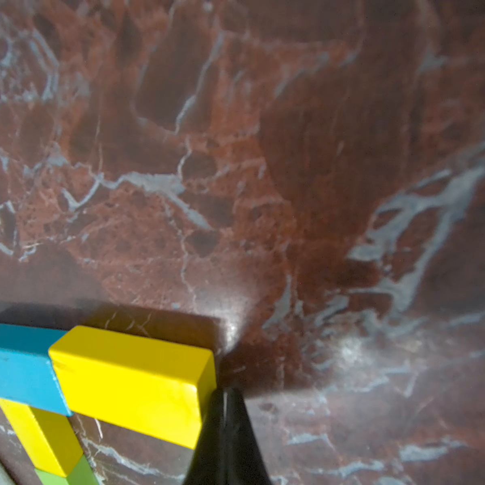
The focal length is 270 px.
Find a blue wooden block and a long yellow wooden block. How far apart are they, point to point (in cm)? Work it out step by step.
Blue wooden block: at (13, 365), depth ~ 11.3 cm
Long yellow wooden block: at (131, 382), depth ~ 9.1 cm
Gap across the image ~ 5.7 cm
Depth gap = 11.3 - 9.1 = 2.2 cm
Distance = sqrt(gap across the image**2 + depth gap**2) = sqrt(5.7**2 + 2.2**2) = 6.1 cm
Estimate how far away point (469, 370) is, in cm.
7.0
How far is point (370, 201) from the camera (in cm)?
6.3
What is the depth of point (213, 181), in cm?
7.4
